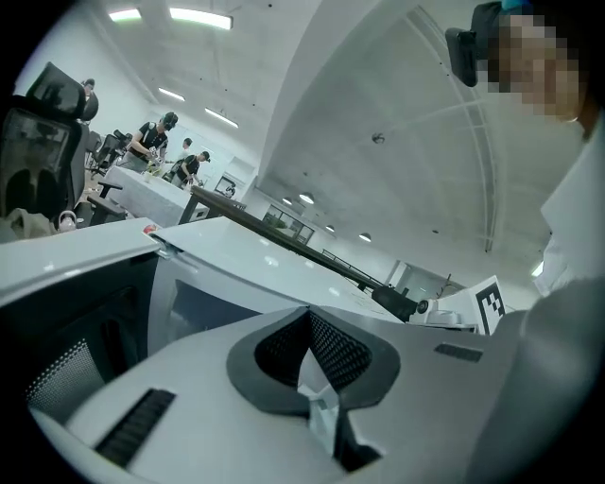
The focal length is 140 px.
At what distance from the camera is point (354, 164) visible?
8.772 ft

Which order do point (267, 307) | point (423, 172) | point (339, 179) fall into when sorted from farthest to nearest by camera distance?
point (339, 179)
point (423, 172)
point (267, 307)

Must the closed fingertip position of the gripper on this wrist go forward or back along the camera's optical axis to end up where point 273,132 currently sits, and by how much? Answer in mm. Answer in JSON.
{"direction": "forward", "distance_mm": 1682}

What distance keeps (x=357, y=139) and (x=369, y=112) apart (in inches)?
21.75

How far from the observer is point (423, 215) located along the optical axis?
2.69m

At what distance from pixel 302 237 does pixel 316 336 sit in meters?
5.19

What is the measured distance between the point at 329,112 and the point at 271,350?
9.177 ft

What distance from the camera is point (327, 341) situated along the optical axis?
8.2cm

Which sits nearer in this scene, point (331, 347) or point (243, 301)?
point (331, 347)

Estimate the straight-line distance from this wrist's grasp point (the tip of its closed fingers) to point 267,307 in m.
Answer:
0.05

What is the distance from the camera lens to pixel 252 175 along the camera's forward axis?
430.7 cm

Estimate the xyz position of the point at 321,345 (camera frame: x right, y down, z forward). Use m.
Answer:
(0.013, 0.076, 0.087)

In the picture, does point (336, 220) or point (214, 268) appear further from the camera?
point (336, 220)

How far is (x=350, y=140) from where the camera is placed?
218.6 cm

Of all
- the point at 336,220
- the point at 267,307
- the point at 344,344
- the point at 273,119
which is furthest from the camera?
the point at 336,220

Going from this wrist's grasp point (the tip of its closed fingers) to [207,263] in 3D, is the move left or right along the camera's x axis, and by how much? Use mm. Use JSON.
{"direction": "left", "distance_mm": 88}

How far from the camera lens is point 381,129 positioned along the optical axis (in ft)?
5.48

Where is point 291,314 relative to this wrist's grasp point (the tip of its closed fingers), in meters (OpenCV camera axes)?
(-0.016, 0.001, -0.014)

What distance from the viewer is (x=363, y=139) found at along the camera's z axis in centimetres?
202.5

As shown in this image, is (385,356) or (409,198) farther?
(409,198)

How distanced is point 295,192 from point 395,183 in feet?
11.06

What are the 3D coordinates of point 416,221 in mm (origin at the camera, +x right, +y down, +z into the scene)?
(2824, -420, 3019)

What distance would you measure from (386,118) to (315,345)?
2.51 meters

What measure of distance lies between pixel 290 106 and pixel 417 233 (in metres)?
4.12

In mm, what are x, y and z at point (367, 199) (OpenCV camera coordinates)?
(1664, -1008, 3481)

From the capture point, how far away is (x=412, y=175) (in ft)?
6.75

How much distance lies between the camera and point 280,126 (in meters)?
1.58
